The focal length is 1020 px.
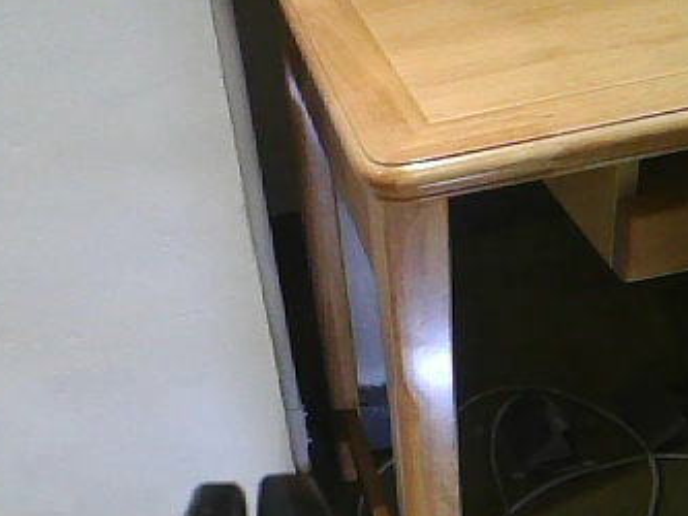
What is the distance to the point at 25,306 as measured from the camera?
2.936ft

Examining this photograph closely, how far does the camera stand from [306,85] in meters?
0.73

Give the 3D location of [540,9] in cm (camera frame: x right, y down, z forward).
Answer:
(13.0, -16.6, 71.1)

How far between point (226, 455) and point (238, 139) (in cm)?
35.4

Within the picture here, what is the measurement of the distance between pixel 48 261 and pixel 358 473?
53.7cm

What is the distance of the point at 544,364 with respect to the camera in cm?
154.3

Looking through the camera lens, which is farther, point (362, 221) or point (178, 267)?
point (178, 267)

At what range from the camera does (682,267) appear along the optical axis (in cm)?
63.4

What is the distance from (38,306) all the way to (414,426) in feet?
1.26

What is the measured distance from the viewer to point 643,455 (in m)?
1.39

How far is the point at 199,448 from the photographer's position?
40.35 inches

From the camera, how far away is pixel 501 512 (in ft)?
4.35

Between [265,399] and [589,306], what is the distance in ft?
2.57

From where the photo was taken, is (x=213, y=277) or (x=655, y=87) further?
(x=213, y=277)

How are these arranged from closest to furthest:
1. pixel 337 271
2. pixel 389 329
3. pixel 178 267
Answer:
pixel 389 329 < pixel 178 267 < pixel 337 271

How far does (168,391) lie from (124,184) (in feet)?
0.75

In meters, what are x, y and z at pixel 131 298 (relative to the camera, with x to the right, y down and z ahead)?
(-0.192, 0.036, 0.913)

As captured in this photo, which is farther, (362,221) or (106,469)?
(106,469)

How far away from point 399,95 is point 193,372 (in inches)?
17.34

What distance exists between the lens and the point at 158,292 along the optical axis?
916 millimetres

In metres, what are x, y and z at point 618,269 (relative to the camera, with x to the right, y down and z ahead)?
(0.164, 0.007, 0.637)

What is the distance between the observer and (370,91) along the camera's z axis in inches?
25.11

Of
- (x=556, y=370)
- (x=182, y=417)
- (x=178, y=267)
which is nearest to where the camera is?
(x=178, y=267)
